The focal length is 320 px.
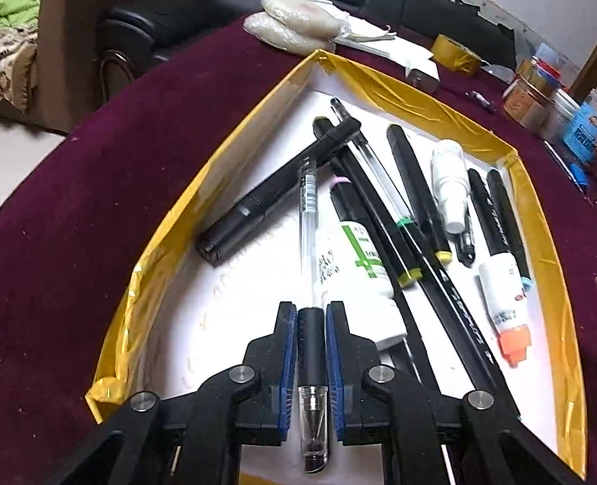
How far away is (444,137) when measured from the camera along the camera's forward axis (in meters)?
0.284

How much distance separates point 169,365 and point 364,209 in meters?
0.134

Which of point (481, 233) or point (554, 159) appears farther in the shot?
point (554, 159)

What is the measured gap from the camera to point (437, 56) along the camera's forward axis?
20.91 inches

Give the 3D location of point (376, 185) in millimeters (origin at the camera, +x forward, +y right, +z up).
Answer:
(220, 54, 39)

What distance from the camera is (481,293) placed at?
187 millimetres

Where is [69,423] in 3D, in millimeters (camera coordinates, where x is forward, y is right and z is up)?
(88, -89, -71)

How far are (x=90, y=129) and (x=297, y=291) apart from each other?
0.176 m

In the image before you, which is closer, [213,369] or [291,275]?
[213,369]

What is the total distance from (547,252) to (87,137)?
1.099 feet

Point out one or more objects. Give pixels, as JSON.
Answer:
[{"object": "clear pen", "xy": [309, 251]}]

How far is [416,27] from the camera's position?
3.868ft

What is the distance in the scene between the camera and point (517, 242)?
215 millimetres

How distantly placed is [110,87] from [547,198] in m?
1.446

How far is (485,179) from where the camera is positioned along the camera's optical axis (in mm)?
279

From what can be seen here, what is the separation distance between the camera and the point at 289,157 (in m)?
0.211

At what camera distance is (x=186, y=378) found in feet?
0.384

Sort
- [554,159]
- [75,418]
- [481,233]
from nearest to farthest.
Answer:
[75,418]
[481,233]
[554,159]
